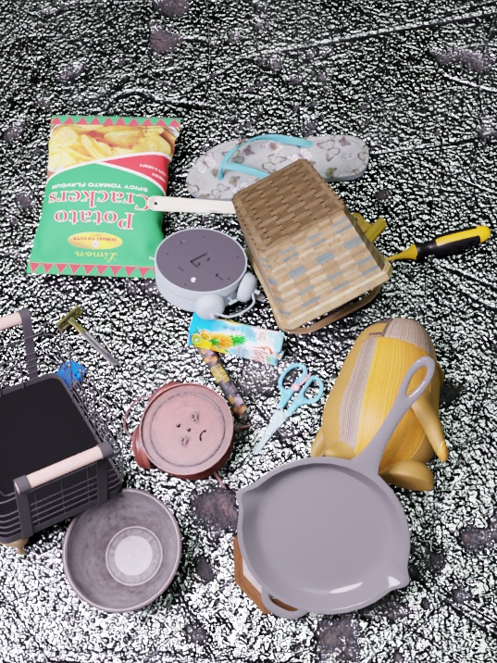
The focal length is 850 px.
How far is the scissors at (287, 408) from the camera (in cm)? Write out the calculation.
Edges: (252, 451), (324, 386)
True size across the view ≈ 12.7 cm
Size in the image = √((324 − 252)² + (451 − 386)²) = 97 px
Depth = focal length × true size / size in the image = 850 × 12.7 / 97 = 111.3 cm
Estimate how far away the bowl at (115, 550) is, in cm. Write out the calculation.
Edges: (123, 490), (123, 612)
True size across the view ≈ 15.0 cm
Size in the image = 612 − 490 = 122 px
Depth = focal length × true size / size in the image = 850 × 15.0 / 122 = 104.5 cm
